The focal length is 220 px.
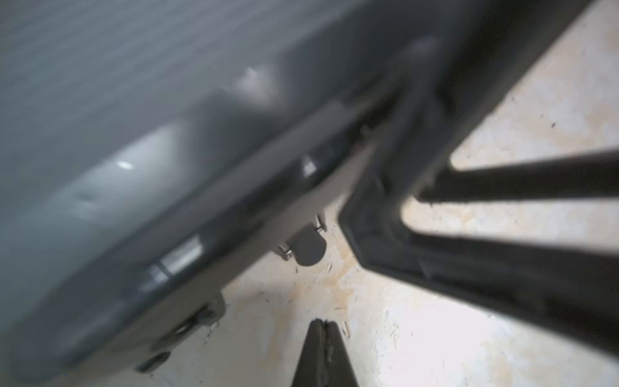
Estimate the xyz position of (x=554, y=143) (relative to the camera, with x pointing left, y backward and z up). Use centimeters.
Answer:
(-16.5, -14.9, 3.7)

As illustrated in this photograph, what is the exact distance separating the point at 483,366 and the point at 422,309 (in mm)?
40

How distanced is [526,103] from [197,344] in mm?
260

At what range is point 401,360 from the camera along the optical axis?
11.6 cm

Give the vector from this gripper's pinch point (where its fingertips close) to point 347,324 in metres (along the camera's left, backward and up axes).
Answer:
(-0.018, -0.024, -0.013)

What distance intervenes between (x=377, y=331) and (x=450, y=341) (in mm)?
40

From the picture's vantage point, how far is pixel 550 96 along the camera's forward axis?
15.8 cm

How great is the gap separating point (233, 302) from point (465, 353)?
0.424ft

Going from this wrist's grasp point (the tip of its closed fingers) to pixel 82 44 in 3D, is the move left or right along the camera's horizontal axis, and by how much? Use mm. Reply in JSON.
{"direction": "left", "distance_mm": 54}

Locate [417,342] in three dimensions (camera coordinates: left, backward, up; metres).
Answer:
(-0.056, -0.118, -0.072)

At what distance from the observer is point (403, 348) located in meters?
0.117

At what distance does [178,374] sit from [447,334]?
14.6 cm

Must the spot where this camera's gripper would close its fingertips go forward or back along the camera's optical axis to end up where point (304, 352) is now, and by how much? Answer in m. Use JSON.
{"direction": "back", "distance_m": 0.023}

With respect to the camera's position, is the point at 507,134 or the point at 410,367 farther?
the point at 507,134

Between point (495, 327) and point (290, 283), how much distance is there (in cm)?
11.6

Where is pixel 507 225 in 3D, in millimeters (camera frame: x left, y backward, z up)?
(-119, -134, -14)

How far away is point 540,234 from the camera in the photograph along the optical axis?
5.24 inches

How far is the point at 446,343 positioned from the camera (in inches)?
4.64

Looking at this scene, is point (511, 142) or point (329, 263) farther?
point (511, 142)

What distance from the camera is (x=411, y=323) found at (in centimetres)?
12.0

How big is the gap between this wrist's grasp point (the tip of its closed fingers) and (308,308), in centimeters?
2.7

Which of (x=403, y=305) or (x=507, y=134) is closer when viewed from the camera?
(x=403, y=305)

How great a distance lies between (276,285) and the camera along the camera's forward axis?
0.408 feet

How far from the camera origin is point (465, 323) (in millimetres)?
120

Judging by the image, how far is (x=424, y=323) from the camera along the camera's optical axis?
0.393ft
